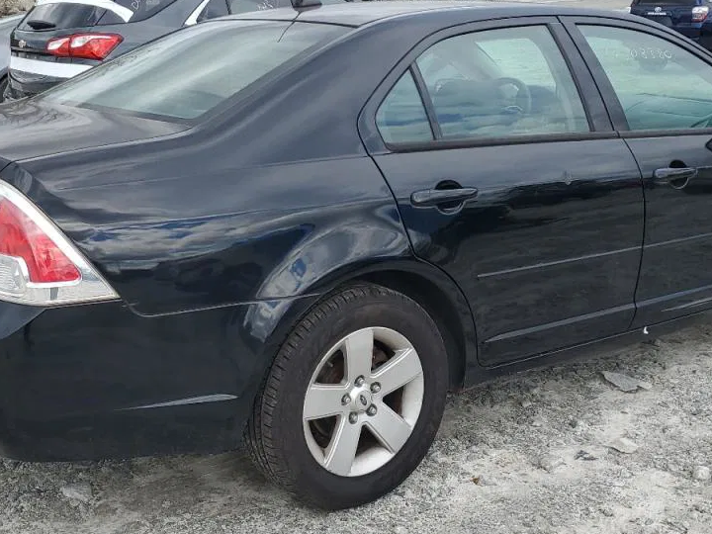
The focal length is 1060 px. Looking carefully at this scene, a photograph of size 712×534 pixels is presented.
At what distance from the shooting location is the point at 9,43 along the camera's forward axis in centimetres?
1085

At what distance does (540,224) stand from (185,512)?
1558 millimetres

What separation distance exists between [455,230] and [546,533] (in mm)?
1008

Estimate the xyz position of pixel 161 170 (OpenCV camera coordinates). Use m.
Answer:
(-0.57, -0.28, 3.08)

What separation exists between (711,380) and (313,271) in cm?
226

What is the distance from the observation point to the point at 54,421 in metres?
2.97

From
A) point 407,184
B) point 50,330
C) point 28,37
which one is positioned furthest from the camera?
point 28,37

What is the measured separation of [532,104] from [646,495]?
57.0 inches

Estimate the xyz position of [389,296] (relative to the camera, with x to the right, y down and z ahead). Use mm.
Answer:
(105, 92, 3348)

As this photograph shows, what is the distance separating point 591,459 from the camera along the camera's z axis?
3.85 metres

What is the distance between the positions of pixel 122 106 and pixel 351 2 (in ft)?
4.46

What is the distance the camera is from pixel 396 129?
349 centimetres

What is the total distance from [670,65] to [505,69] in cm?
96

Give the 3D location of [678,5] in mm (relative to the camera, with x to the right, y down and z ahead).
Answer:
(5423, -4393, 17534)

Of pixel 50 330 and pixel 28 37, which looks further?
pixel 28 37

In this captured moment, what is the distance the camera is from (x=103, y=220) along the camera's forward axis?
9.63 feet

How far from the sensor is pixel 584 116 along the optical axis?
13.0ft

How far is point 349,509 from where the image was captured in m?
3.48

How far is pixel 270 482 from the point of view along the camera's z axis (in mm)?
3590

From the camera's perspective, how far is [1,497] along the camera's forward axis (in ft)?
11.7

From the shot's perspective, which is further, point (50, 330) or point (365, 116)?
point (365, 116)

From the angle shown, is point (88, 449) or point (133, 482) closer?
point (88, 449)

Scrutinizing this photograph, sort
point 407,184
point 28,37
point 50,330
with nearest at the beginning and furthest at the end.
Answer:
point 50,330 < point 407,184 < point 28,37
